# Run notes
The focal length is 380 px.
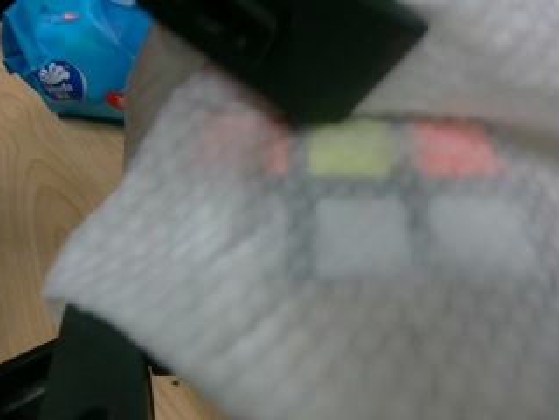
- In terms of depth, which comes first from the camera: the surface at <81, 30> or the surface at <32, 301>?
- The surface at <32, 301>
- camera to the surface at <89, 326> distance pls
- Approximately 6.4 centimeters
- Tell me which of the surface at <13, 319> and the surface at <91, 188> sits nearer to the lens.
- The surface at <13, 319>
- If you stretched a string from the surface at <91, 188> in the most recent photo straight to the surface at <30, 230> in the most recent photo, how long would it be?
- Approximately 3.8 centimeters
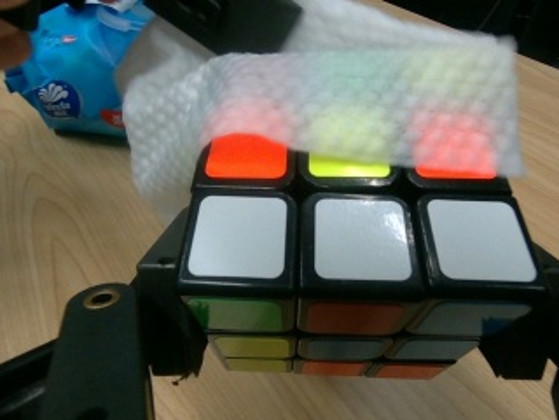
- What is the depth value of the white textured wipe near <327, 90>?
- Approximately 9.3 centimeters
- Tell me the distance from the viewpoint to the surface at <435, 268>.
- Approximately 6.1 centimeters
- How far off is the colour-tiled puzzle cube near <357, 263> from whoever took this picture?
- Approximately 6.2 centimeters
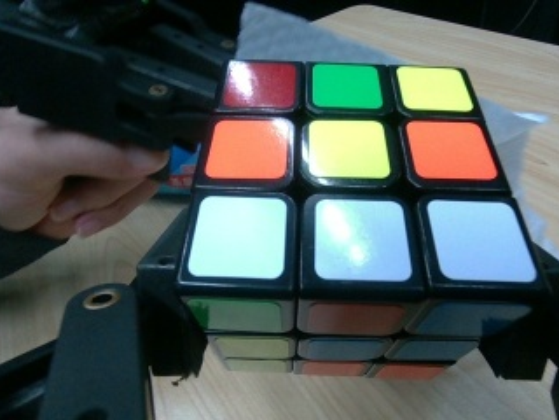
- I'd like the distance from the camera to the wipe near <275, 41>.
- Approximately 17.1 centimeters
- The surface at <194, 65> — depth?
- Approximately 14.2 centimeters
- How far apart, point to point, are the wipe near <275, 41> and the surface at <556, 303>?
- Approximately 14.9 centimeters
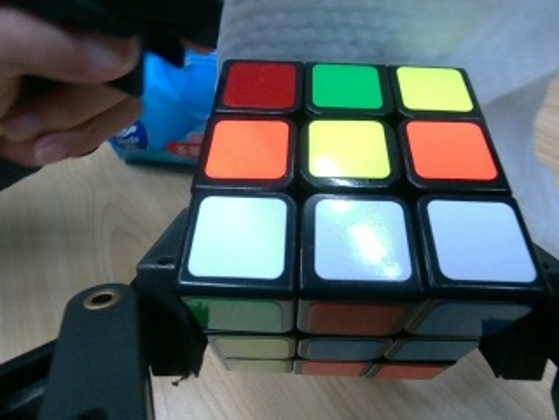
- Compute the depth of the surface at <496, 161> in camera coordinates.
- Approximately 7.3 centimeters
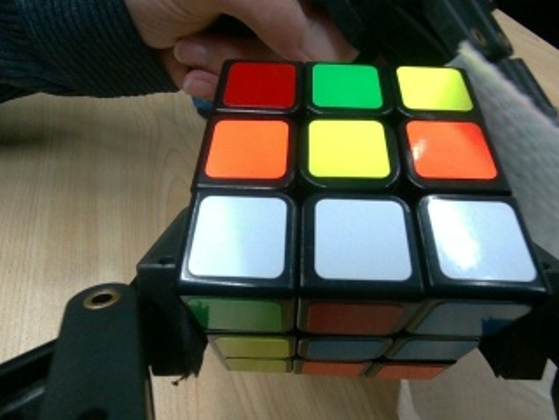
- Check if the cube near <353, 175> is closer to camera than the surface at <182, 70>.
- Yes
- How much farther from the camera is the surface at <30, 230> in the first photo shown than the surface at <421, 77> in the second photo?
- 11.5 centimeters
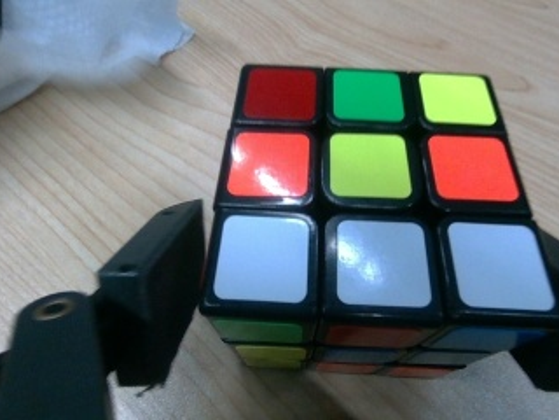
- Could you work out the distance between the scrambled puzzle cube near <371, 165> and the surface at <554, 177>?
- Approximately 11.0 centimeters
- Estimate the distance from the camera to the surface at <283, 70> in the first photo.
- Approximately 5.0 centimeters
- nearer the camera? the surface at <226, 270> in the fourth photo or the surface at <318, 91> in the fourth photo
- The surface at <226, 270> in the fourth photo
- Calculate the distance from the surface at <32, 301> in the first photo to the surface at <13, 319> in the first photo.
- Approximately 1.0 centimeters
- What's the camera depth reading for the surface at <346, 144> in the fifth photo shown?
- Approximately 7.6 centimeters
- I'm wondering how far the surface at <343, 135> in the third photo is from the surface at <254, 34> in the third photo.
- Approximately 11.6 centimeters
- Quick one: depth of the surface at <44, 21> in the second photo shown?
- Approximately 26.7 centimeters
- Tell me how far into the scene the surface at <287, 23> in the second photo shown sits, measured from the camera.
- Approximately 9.9 centimeters
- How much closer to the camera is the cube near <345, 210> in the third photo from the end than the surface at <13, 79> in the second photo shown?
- 19.2 centimeters
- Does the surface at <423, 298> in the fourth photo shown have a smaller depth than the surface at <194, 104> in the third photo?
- Yes
